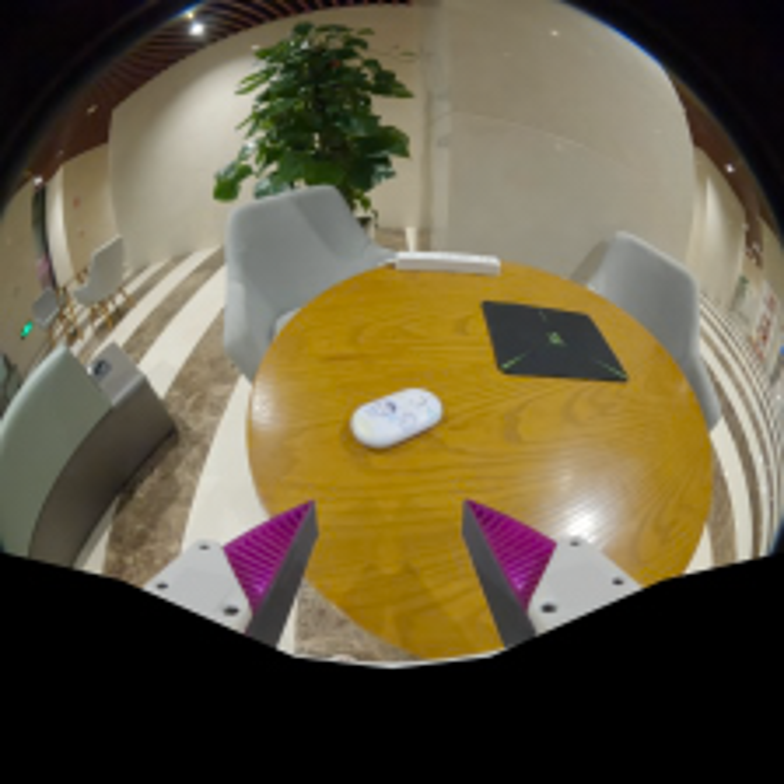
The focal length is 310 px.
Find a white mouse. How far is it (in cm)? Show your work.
Location: (383, 421)
Endpoints: (353, 434), (439, 402)
Apparent size = √((439 - 353)² + (434 - 402)²) = 92 px
True size ≈ 10.2 cm
Depth = focal length · true size / apparent size = 310 · 10.2 / 92 = 34.4 cm
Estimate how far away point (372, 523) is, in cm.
26.6
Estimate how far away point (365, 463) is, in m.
0.31
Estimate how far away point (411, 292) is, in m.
0.57
